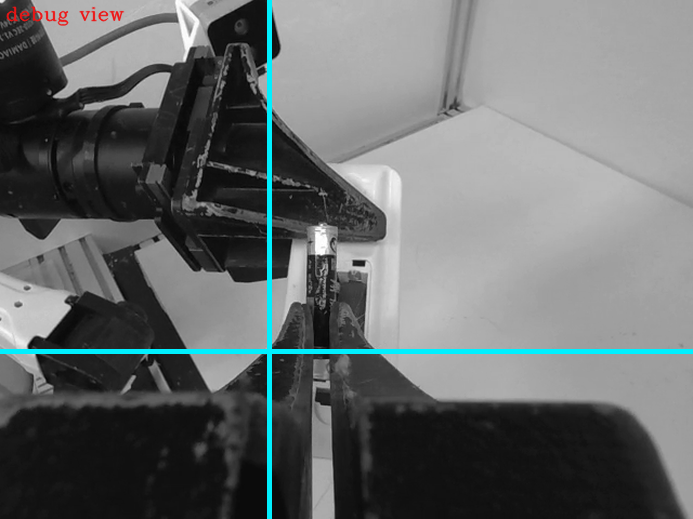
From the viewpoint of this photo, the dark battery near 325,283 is 0.138 m away.
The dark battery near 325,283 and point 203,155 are 0.093 m apart.
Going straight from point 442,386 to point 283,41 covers 0.541 m.
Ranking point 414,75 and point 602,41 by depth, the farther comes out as point 414,75.
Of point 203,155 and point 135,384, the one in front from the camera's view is point 203,155.
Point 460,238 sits 0.660 m from the camera.
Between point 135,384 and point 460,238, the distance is 0.452 m.
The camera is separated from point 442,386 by 0.496 m.
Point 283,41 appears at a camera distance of 0.696 m.
